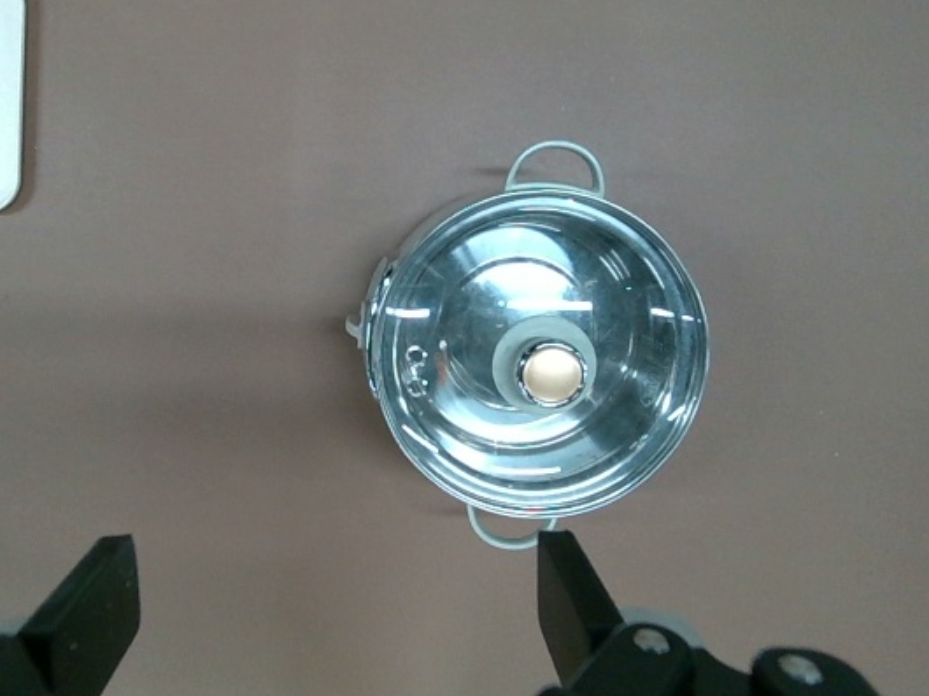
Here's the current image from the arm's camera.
[request] How far off is the pot at pixel (538, 367) from whoever took this picture?
A. 22 cm B. 11 cm C. 44 cm D. 87 cm
[reply] C
[request] Can I get the width of the pot at pixel (538, 367)?
A. 24 cm B. 14 cm
[reply] A
